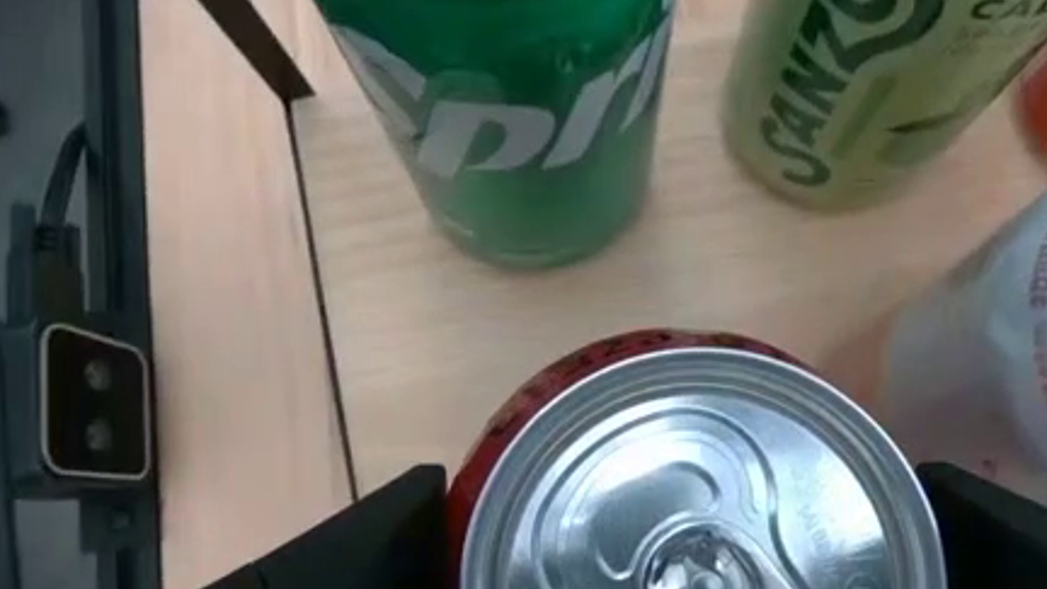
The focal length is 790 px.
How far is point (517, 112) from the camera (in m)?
0.14
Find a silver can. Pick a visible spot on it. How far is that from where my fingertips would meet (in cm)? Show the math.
Where the fingertips would meet: pixel (694, 491), depth ≈ 10.9 cm
Silver can: pixel (706, 573), depth ≈ 8.5 cm
Ahead = object depth - fingertip depth = 8.5 - 10.9 = -2.4 cm
Right of the fingertips ≈ -0.1 cm
Down from the fingertips ≈ 0.5 cm
Straight-line distance = √(ahead² + right² + down²) = √((-2.4)² + (-0.1)² + 0.5²) = 2.5 cm
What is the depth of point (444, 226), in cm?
21.3
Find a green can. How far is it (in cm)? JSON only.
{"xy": [495, 15], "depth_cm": 11.6}
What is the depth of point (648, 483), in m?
0.09
